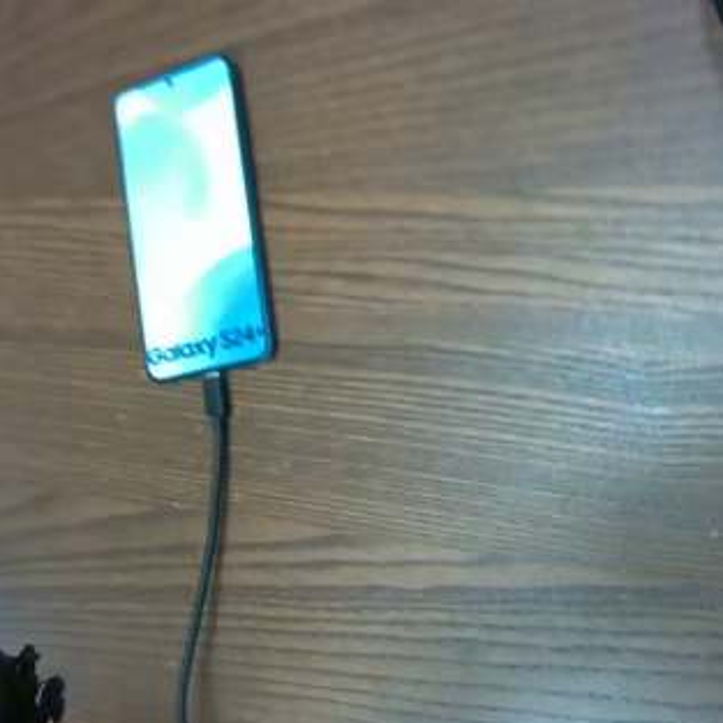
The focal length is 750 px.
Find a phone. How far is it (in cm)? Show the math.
Position in the image: (181, 118)
Endpoints: (173, 70), (212, 370)
Apparent size = √((212 - 173)² + (370 - 70)²) = 303 px
Actual size ≈ 15.9 cm
Distance from the camera = focal length · actual size / apparent size = 750 · 15.9 / 303 = 39.4 cm
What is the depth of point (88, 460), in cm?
41.5
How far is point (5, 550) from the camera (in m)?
0.44
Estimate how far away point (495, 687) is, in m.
0.34
